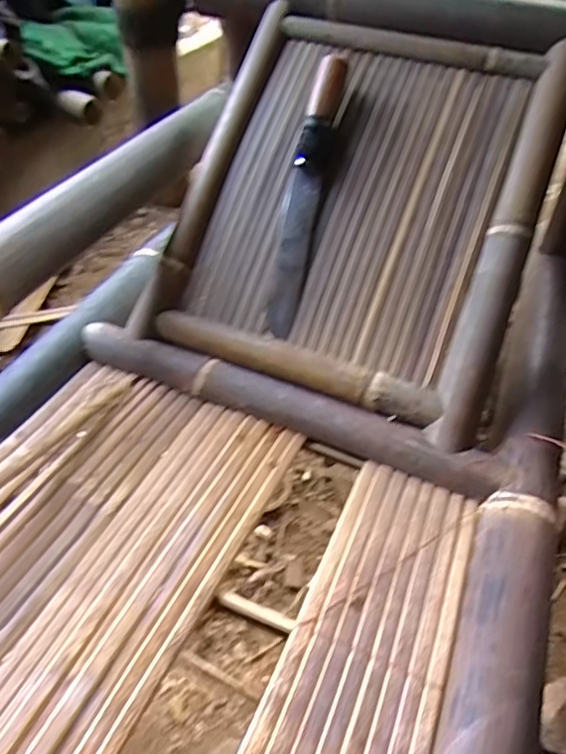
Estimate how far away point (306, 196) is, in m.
0.656
